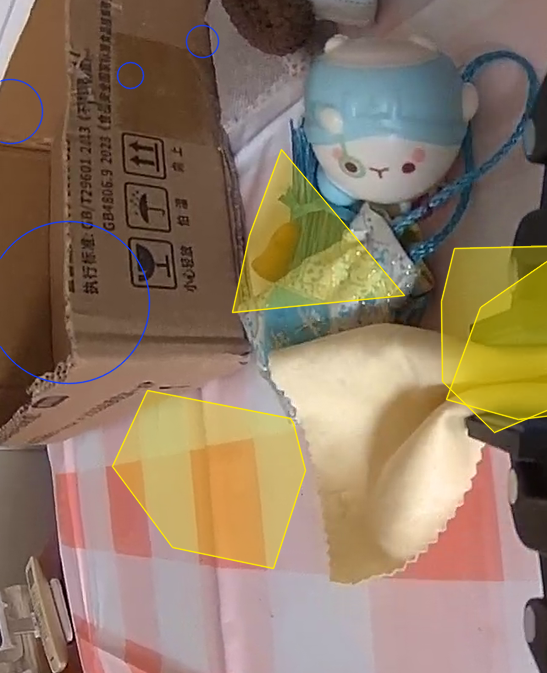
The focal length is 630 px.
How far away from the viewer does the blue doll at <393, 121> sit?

Maybe 15.4 centimetres.

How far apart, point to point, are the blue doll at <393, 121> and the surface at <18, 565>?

Best guess: 97.8 centimetres.

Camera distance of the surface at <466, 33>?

17.7 centimetres, roughly.

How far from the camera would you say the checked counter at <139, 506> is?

34.8 centimetres.

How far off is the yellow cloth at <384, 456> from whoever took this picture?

It's about 16.8 centimetres away.

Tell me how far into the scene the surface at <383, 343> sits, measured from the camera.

About 16.4 centimetres.

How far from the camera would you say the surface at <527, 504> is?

Close to 8.9 centimetres.

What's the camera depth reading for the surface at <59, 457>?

Looks like 46.4 centimetres.

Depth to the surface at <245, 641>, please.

The camera is 25.4 centimetres from the surface at <245, 641>.

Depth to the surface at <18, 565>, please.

Looks like 91.5 centimetres.

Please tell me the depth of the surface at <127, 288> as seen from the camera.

Somewhere near 23.0 centimetres.

